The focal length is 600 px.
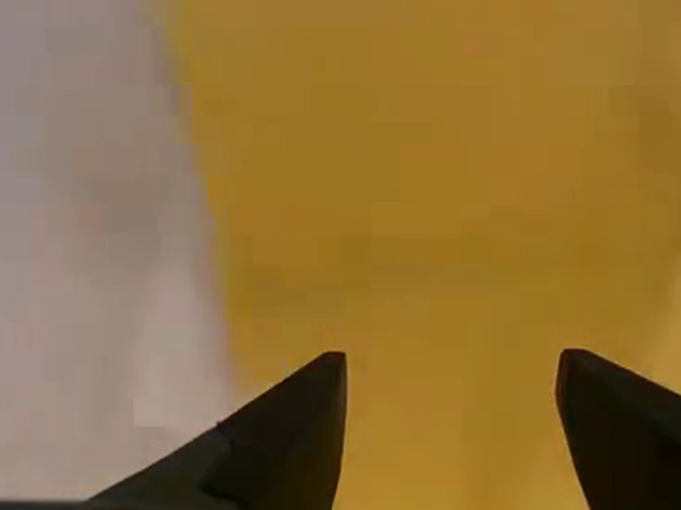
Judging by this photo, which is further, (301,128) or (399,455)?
(399,455)

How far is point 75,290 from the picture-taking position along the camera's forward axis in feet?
0.452

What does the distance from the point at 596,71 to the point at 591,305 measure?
0.183 feet

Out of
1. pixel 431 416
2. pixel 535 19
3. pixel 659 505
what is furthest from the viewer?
pixel 431 416

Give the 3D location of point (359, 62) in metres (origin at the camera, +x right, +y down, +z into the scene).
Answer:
(0.004, -0.040, 0.126)

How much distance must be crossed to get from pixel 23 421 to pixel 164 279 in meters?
0.049

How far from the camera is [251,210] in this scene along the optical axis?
134 millimetres

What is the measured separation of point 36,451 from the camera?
14.9 cm

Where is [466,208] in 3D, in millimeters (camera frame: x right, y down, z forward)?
(29, -11, 136)

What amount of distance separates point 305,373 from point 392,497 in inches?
3.20

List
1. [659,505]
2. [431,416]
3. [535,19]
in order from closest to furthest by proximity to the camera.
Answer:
[659,505]
[535,19]
[431,416]

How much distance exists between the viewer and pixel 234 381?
147mm

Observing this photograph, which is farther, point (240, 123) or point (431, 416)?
point (431, 416)

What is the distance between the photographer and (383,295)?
14.1 centimetres

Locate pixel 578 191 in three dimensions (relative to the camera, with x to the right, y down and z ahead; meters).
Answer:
(0.056, -0.015, 0.136)

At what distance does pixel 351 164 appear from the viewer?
132mm

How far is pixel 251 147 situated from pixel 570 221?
75mm

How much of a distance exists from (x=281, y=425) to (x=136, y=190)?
0.249 ft

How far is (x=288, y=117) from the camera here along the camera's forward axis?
0.129 m

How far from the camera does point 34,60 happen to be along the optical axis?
0.123 metres

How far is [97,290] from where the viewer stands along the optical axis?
138 mm

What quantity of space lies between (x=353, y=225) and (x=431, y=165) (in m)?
0.022

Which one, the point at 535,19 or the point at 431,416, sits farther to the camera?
the point at 431,416
